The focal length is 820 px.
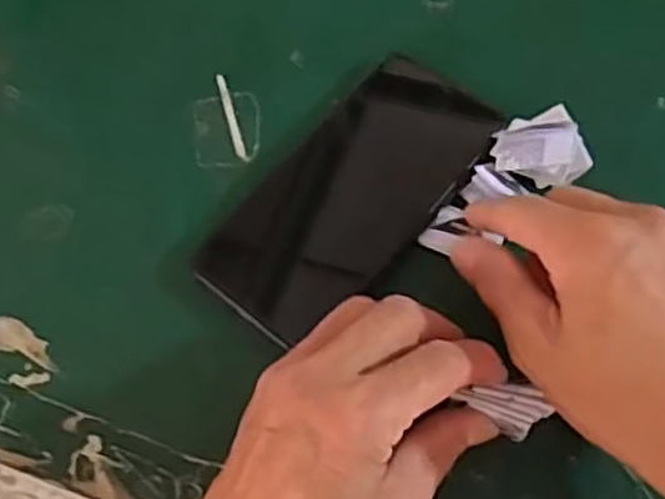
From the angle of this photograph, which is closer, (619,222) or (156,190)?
(619,222)

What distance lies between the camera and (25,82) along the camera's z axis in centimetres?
44.7

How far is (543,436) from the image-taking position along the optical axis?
35.2cm

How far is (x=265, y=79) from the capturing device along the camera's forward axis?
436mm

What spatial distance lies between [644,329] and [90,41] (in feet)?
1.065

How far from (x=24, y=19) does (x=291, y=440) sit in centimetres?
30.3

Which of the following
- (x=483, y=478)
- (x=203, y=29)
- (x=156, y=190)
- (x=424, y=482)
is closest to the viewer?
(x=424, y=482)

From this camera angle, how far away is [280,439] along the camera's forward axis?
29.2cm

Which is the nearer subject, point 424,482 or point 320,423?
point 320,423

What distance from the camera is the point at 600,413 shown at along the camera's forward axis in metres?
0.288

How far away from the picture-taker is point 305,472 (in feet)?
0.926

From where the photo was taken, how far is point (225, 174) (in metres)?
0.411

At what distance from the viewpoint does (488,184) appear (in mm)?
384

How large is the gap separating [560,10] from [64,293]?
0.297 meters

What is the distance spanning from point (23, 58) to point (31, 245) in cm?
11.7

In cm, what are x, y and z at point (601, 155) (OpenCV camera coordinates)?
(13.4, -4.7, 40.8)

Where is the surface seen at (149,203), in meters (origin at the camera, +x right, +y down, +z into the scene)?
(-0.090, -0.022, 0.406)

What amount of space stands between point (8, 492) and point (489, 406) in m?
0.208

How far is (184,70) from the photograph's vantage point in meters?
0.441

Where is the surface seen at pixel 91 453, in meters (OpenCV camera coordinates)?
(-0.105, 0.089, 0.359)

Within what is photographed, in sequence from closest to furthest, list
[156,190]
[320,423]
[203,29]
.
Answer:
[320,423], [156,190], [203,29]

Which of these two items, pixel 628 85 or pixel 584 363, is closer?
pixel 584 363

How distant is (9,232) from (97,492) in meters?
0.137
